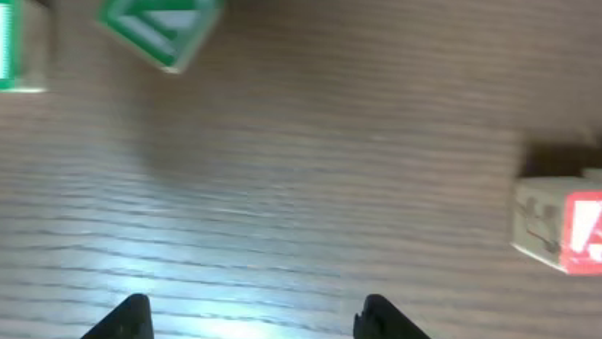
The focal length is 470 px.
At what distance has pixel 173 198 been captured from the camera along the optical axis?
0.586ft

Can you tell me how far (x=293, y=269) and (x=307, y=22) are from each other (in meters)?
0.098

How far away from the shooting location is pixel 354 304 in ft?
0.660

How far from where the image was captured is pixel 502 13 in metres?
0.196

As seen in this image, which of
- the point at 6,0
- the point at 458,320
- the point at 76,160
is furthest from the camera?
the point at 458,320

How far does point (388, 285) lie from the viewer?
203mm

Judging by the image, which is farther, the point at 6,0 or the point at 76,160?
the point at 76,160

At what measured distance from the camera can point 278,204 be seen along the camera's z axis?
188 millimetres

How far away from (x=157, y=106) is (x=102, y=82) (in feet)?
0.072

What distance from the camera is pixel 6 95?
160mm

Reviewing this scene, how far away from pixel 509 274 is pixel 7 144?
21.0 cm

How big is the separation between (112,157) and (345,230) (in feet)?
0.315

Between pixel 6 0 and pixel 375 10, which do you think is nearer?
pixel 6 0

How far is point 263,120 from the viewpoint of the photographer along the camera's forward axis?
182mm

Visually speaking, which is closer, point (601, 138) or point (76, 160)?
point (76, 160)

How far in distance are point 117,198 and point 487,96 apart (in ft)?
0.503

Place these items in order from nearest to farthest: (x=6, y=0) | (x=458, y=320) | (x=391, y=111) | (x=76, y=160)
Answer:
(x=6, y=0) < (x=76, y=160) < (x=391, y=111) < (x=458, y=320)

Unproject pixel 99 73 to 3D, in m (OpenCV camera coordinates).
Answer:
(-0.074, -0.035, 0.166)

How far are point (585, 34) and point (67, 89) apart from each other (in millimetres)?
208

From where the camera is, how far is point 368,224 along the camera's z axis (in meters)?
0.197

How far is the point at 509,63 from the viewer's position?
0.656 ft

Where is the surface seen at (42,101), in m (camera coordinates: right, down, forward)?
(-0.095, -0.025, 0.163)

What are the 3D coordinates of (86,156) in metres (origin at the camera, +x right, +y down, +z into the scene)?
(-0.080, -0.005, 0.169)
